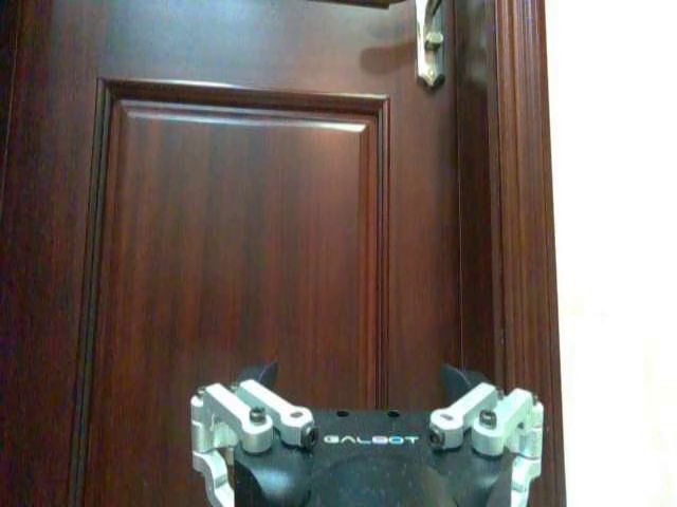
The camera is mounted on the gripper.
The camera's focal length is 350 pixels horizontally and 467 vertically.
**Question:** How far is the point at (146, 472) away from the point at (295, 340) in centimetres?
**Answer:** 24.8 centimetres

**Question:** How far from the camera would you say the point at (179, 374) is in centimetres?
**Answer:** 49.3 centimetres

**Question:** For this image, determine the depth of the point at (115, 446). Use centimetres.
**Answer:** 47.6 centimetres

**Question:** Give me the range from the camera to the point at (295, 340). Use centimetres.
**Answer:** 51.5 centimetres

